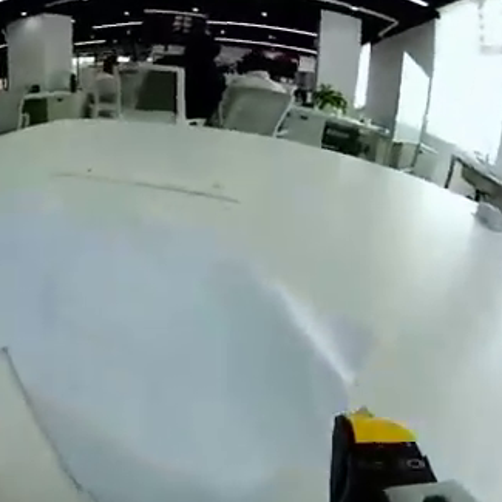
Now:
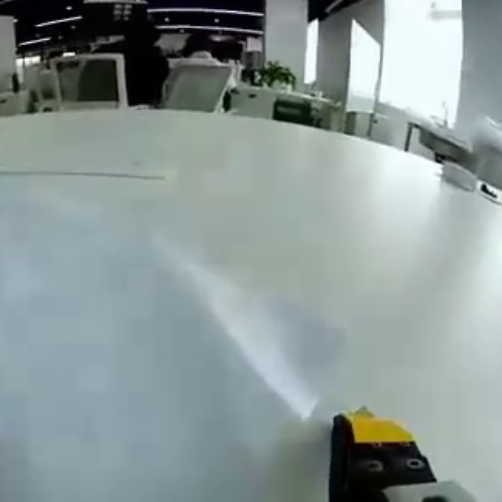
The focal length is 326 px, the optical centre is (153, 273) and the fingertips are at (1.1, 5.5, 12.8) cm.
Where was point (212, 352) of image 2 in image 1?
[268, 353]
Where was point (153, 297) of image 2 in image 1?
[217, 304]
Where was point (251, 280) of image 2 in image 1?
[306, 295]
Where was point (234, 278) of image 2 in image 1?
[297, 292]
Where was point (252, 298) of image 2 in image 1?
[306, 311]
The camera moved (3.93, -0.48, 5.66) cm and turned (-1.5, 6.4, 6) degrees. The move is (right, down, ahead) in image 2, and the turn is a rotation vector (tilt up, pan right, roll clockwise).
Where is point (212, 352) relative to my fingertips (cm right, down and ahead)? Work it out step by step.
In image 1: (268, 353)
Lens distortion: too large to triangulate
Depth by eye ≈ 14.5 cm
Right of the camera ≈ 2.7 cm
Down from the camera ≈ 3.7 cm
Offset = (right, down, depth) - fingertips = (2.7, 3.7, 14.5) - (1.1, 5.5, 12.8) = (1.6, -1.8, 1.7) cm
Between the fingers? no
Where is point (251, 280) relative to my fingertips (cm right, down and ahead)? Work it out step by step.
In image 1: (306, 295)
Lens distortion: too large to triangulate
Depth by eye ≈ 19.0 cm
Right of the camera ≈ 5.9 cm
Down from the camera ≈ 0.4 cm
Offset = (right, down, depth) - fingertips = (5.9, 0.4, 19.0) - (1.1, 5.5, 12.8) = (4.8, -5.1, 6.2) cm
Between the fingers? no
